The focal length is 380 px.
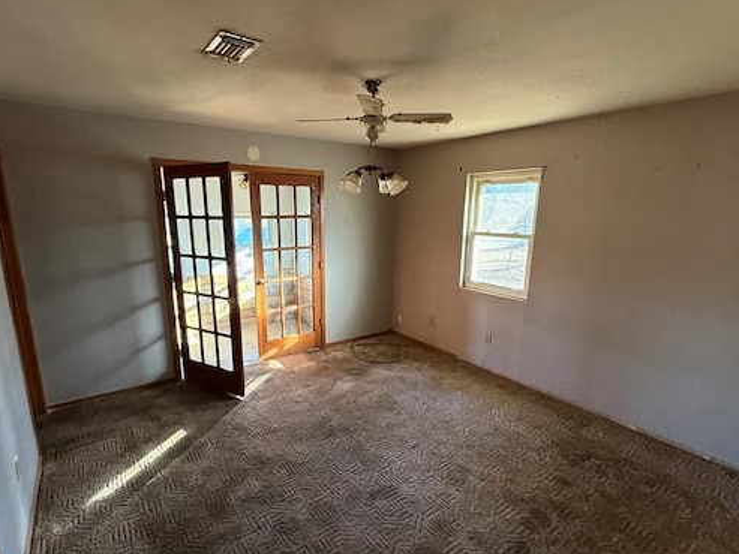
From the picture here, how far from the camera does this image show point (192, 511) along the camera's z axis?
6.64 ft

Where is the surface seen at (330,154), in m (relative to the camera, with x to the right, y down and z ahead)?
(-0.45, -1.35, 4.29)

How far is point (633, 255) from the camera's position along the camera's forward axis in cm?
291

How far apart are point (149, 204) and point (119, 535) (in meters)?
2.50

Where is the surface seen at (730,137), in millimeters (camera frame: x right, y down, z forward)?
(2184, -842, 2445)

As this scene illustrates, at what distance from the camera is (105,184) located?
3068 mm

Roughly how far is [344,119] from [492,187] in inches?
66.8

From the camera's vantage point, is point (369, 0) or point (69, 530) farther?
point (69, 530)

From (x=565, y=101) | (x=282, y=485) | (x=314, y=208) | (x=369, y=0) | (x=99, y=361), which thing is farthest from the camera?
(x=314, y=208)

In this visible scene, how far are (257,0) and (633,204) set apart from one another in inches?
110

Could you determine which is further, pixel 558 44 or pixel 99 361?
pixel 99 361

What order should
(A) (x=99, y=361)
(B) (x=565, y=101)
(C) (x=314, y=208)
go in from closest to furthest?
1. (B) (x=565, y=101)
2. (A) (x=99, y=361)
3. (C) (x=314, y=208)

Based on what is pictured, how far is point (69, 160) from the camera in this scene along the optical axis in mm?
2912

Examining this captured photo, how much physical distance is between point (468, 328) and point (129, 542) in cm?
342

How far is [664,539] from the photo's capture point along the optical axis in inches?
77.9

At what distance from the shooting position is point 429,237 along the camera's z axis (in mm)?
4576

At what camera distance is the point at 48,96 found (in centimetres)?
257

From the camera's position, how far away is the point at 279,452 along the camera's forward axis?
8.41ft

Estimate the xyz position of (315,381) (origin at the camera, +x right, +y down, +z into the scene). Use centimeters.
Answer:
(-55, 104, 369)

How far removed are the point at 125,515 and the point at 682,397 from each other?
12.0 ft

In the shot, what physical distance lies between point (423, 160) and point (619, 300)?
2.53 m

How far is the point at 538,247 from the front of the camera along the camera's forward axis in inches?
138

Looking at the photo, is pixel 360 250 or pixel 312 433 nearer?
pixel 312 433
